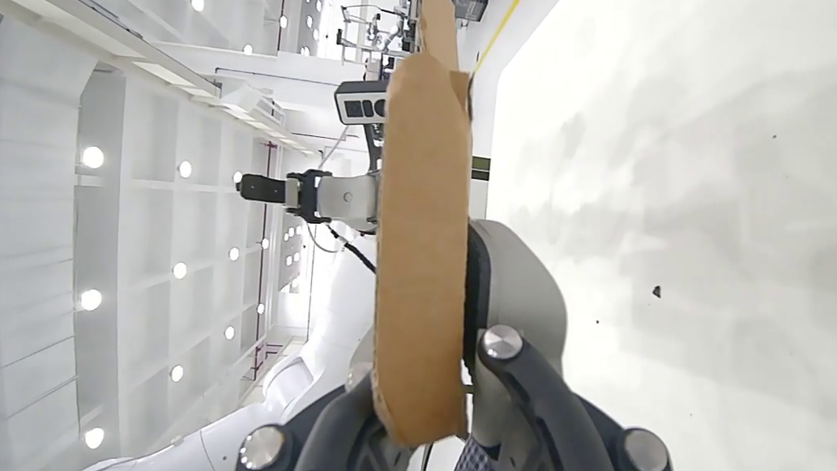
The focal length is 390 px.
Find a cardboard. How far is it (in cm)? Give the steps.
Location: (421, 224)
Edge pixels: (379, 204), (468, 206)
Apparent span = √((468 - 379)² + (206 - 204)²) = 89 px
Real span ≈ 2.1 cm
Depth = focal length · real span / apparent span = 390 · 2.1 / 89 = 9.2 cm
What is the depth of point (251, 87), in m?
4.75
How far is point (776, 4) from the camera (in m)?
0.18
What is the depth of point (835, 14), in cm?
14.8
